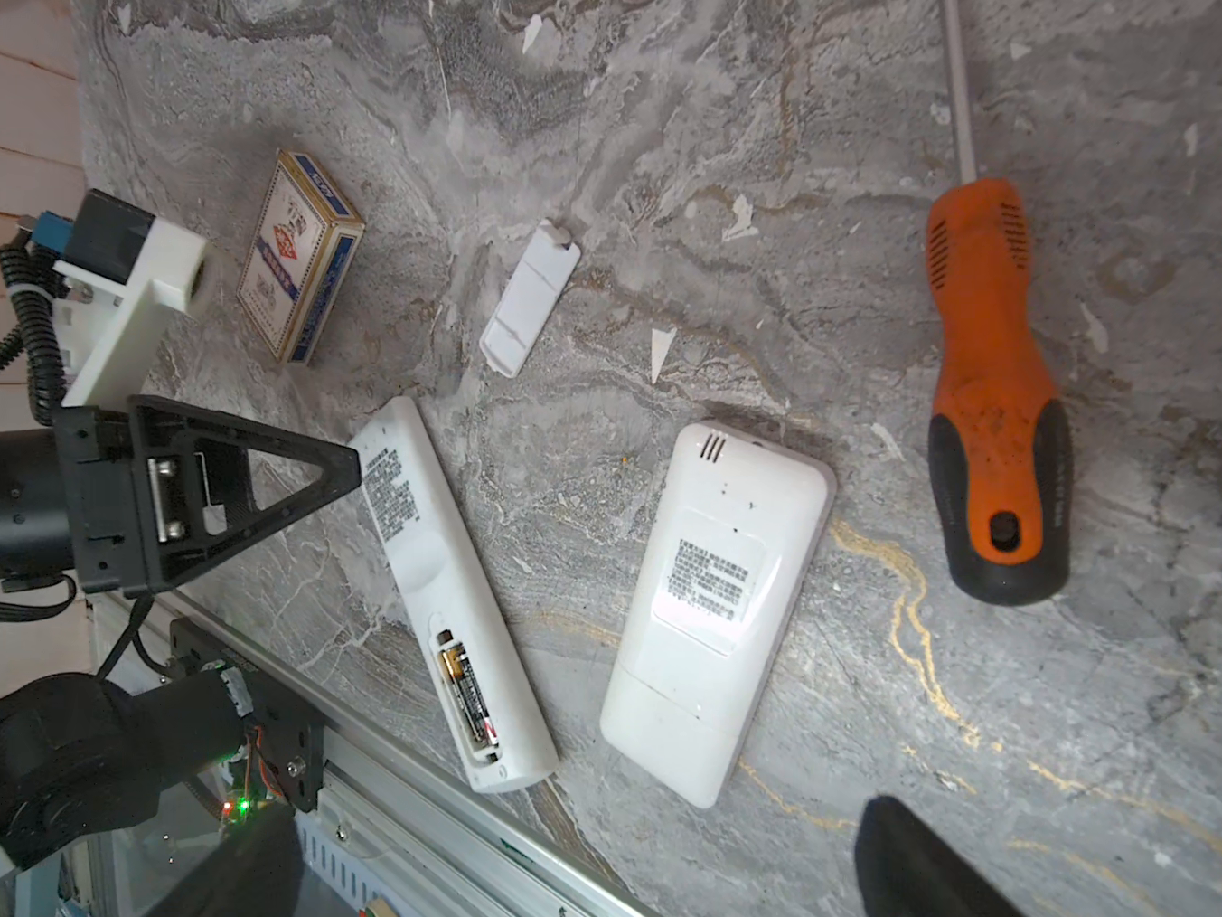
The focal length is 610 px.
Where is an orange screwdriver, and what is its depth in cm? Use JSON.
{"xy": [996, 433], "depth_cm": 14.8}
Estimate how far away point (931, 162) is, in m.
0.173
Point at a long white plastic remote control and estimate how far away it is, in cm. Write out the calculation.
Position in the image: (502, 734)
Endpoints: (374, 416), (521, 787)
Size in pixels = sqrt((521 - 374)^2 + (787 - 416)^2) = 399 px
True size: about 17.7 cm
Distance from the camera = focal length * true size / size in pixels = 610 * 17.7 / 399 = 27.1 cm
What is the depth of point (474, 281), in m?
0.276
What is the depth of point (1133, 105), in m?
0.148
